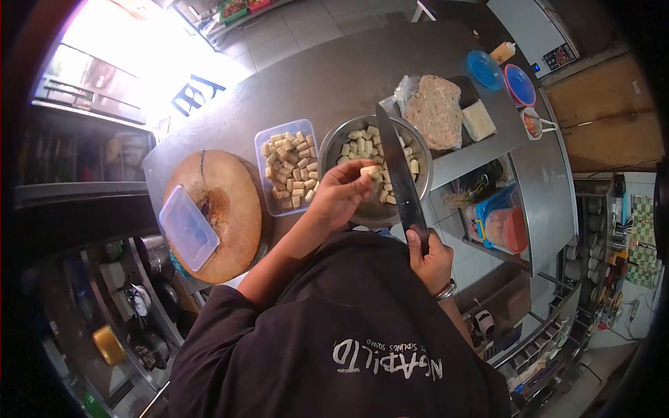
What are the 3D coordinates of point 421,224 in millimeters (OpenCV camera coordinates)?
(128, 23, 334)

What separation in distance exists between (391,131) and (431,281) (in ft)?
0.811

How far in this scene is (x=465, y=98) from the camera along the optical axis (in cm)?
52.8

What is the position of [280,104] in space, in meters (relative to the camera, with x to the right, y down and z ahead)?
(-0.190, -0.326, 0.583)

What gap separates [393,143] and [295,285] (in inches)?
10.39

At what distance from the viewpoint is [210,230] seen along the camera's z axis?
51.7cm

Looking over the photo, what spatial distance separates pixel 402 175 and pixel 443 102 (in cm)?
41.7

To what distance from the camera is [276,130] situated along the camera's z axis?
1.819 ft

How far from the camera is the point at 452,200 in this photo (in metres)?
1.341

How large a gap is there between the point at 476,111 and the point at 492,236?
801 mm

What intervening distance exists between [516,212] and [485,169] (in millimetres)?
317

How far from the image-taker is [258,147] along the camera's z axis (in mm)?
526

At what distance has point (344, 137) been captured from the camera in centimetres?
55.2

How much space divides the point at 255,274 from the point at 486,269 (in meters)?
1.685

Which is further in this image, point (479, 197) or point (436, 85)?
point (479, 197)

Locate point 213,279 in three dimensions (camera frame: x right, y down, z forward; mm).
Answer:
(-379, 202, 524)

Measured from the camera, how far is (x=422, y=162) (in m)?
0.518

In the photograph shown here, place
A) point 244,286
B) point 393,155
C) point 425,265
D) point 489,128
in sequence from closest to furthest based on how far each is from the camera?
point 393,155 → point 425,265 → point 244,286 → point 489,128

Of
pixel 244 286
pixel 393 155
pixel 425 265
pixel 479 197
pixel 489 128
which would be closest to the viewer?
pixel 393 155

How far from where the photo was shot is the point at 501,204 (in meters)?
1.026

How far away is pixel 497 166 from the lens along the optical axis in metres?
1.035

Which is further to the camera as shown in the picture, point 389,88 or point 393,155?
point 389,88

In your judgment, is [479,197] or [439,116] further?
[479,197]
